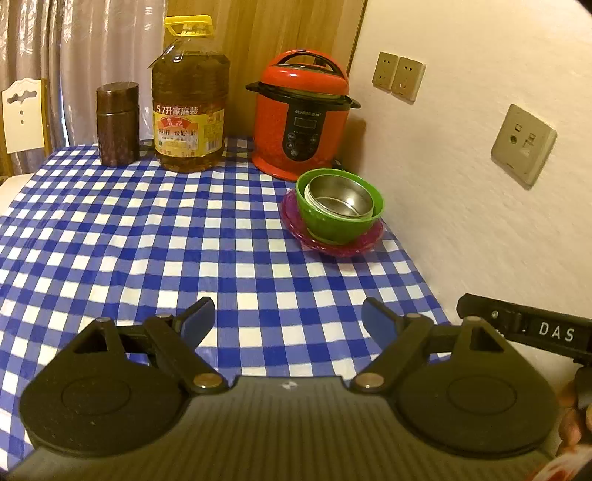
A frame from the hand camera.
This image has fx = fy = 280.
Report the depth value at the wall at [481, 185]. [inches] 13.3
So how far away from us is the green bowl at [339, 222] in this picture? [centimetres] 39.5
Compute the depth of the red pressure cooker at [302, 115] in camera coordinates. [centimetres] 51.6
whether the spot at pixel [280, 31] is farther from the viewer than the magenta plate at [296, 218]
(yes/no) Yes.
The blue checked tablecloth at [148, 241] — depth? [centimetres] 41.7
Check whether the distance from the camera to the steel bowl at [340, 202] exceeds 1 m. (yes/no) No.
